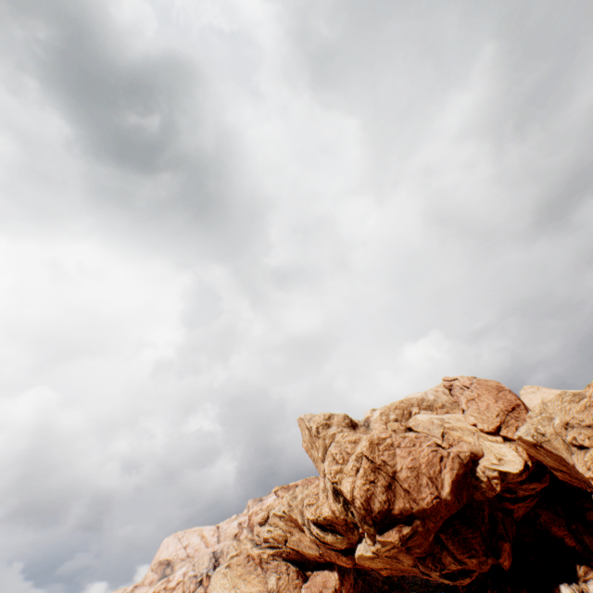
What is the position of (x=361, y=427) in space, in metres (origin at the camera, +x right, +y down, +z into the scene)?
(14.27, 28.63, 64.75)

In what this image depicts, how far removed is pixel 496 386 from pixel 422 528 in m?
31.2

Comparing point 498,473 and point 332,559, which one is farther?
point 332,559

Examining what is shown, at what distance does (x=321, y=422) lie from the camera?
6312 cm

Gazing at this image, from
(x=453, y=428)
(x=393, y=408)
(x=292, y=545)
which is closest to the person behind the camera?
(x=453, y=428)

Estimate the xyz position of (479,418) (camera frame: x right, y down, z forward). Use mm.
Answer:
(34562, 23013, 56000)

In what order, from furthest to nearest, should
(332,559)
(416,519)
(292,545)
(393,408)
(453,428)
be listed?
(292,545)
(332,559)
(393,408)
(453,428)
(416,519)

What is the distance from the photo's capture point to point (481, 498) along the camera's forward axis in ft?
164

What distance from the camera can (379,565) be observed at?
61969 mm

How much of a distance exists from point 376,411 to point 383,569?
105 feet

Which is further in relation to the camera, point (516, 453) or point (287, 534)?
point (287, 534)

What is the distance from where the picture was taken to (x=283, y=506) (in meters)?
76.1

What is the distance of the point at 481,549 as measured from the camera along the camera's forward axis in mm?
47656

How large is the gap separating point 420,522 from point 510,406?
92.2 ft

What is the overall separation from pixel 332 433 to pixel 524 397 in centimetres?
4814

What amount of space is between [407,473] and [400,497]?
365cm

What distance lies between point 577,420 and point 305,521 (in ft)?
196

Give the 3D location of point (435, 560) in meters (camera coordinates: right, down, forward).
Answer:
(23.13, 44.01, 49.50)

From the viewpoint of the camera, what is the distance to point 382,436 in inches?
2056

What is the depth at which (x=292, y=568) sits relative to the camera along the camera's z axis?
7350cm

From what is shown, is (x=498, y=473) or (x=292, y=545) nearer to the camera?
(x=498, y=473)

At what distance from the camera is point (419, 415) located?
61750mm

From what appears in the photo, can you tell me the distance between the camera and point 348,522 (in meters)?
63.0
